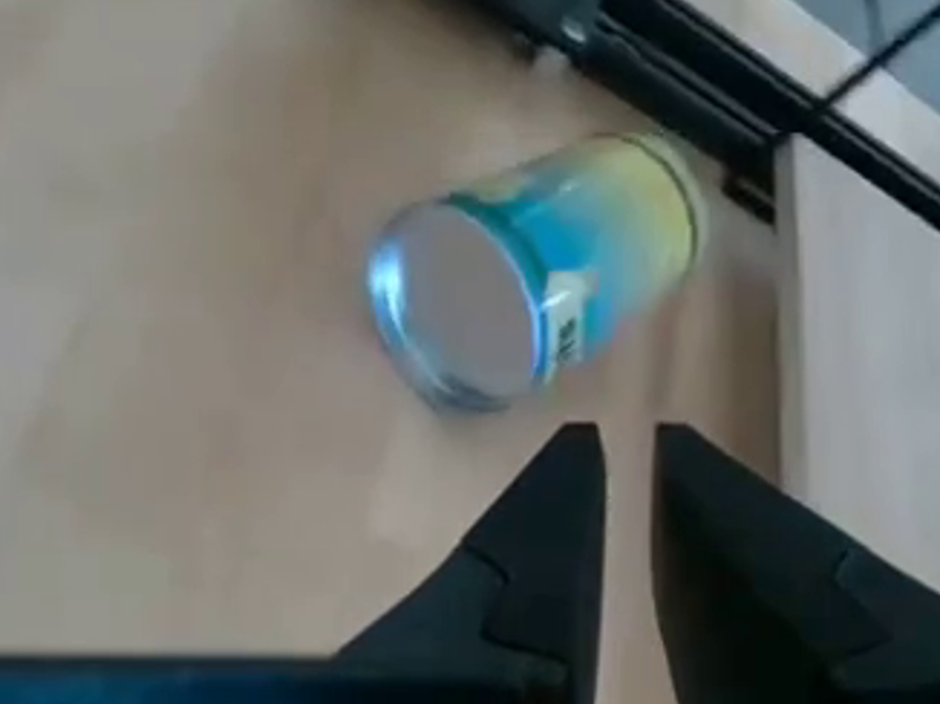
So if I just push forward from here, do I pass within 11 mm of the blue-labelled can at pixel [520, 261]?
No.

How far is the blue-labelled can at pixel [520, 261] in front of your fingers, counting only the gripper's forward direction (millimetres)? No need to be exact. Digits only.
155

